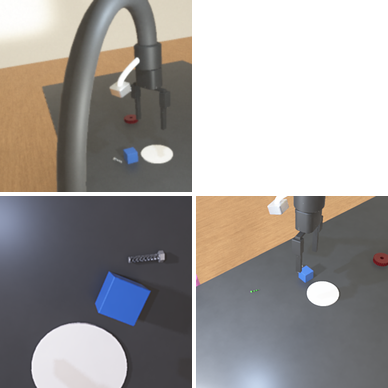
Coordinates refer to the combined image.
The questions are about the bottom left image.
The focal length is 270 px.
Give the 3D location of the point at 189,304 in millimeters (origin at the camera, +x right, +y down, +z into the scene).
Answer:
(93, 13, 279)

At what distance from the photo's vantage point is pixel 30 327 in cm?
26.8

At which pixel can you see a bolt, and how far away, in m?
(148, 257), 0.258 m

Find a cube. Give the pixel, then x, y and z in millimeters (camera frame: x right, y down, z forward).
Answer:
(121, 298), at (22, 6, 235)

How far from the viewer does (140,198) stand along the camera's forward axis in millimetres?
253

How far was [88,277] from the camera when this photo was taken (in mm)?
264

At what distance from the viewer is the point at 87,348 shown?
274 millimetres

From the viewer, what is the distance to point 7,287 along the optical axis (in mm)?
258

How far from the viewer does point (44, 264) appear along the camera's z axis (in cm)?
25.7

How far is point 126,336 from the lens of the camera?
0.28 metres

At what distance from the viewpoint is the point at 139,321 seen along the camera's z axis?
278 millimetres

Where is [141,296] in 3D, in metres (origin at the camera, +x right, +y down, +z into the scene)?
(0.039, 0.004, 0.236)

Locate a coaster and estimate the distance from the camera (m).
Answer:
[79,366], 0.278 m
